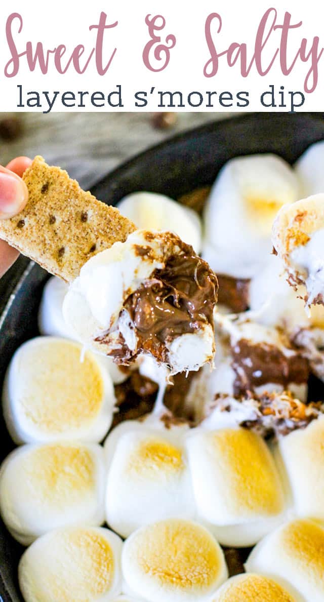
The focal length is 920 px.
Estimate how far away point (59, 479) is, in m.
0.294
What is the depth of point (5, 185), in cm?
23.6
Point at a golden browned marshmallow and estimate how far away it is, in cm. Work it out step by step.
Position in the image: (235, 484)
Endpoints: (213, 430), (256, 540)
Size in the image = √((256 - 213)² + (540 - 430)²) = 118 px
Physical size ≈ 3.8 cm
Depth = focal length · physical size / size in the image = 920 · 3.8 / 118 = 29.6 cm
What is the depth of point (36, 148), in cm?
39.2
